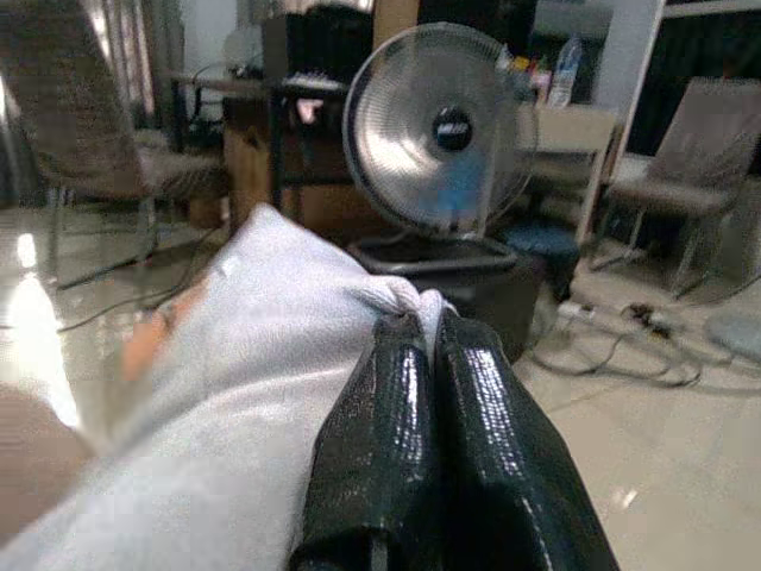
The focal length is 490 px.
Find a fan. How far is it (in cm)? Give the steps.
Location: (440, 119)
Edges: (434, 237), (446, 23)
Size in pixels = √((446 - 434)² + (237 - 23)²) = 214 px
Actual size ≈ 44.5 cm
Depth = focal length · actual size / size in pixels = 490 · 44.5 / 214 = 101.9 cm
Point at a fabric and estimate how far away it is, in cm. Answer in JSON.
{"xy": [199, 488], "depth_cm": 7.5}
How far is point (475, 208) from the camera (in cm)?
107.5
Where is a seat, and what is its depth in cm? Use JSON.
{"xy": [54, 66], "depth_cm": 111.7}
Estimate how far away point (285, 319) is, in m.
0.12
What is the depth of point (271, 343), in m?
0.11
